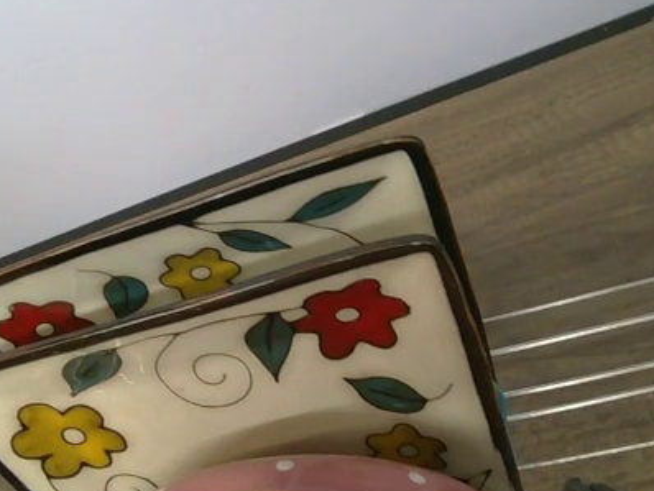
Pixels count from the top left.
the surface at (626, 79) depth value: 0.518 m.
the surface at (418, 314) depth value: 0.220 m.
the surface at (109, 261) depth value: 0.262 m.
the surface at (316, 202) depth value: 0.242 m.
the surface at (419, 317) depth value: 0.221 m.
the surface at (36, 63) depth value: 0.518 m.
